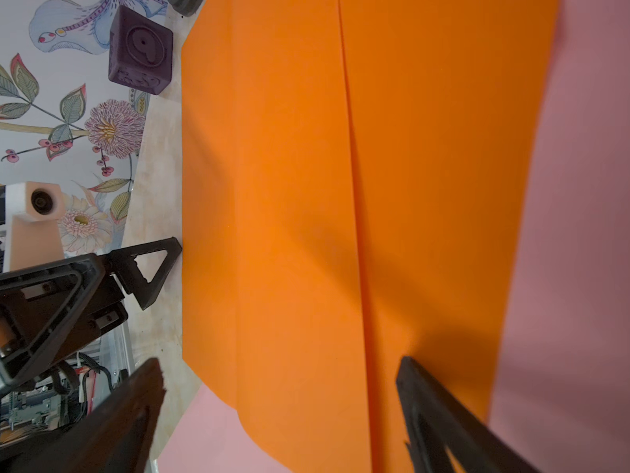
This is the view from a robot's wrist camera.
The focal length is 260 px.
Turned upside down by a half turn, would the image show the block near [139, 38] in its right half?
Yes.

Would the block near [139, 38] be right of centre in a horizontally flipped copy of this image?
Yes.

